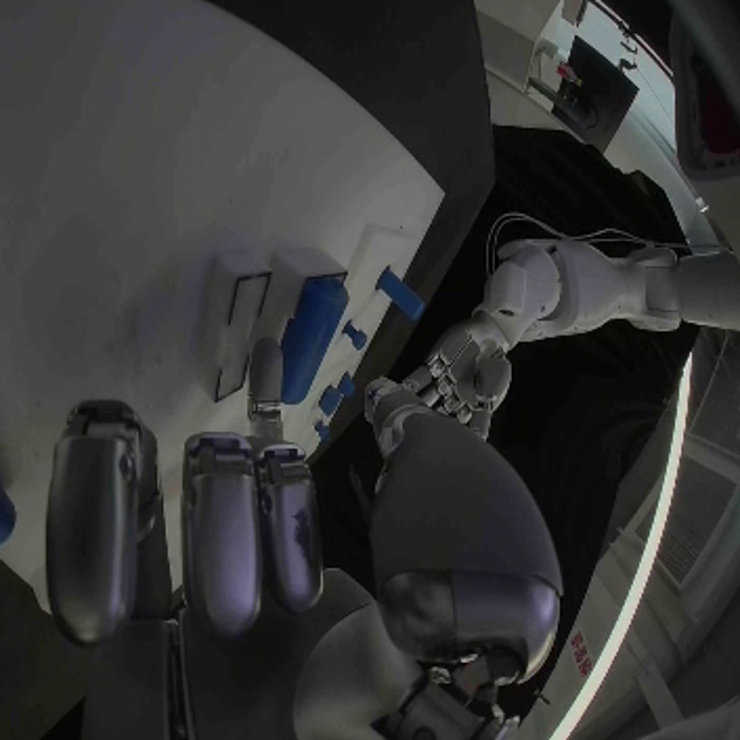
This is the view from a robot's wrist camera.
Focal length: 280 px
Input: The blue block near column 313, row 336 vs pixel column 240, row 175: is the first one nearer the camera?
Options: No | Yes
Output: No
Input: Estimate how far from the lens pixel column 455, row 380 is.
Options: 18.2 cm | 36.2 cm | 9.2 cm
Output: 36.2 cm
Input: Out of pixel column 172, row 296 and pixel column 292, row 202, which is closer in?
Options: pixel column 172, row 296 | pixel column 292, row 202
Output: pixel column 172, row 296
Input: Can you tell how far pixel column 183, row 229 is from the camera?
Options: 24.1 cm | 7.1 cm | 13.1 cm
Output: 7.1 cm
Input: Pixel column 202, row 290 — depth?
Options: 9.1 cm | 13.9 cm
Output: 9.1 cm
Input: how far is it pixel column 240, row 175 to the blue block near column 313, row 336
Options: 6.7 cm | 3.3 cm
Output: 6.7 cm
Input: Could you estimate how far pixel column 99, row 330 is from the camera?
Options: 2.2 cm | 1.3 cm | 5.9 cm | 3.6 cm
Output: 5.9 cm
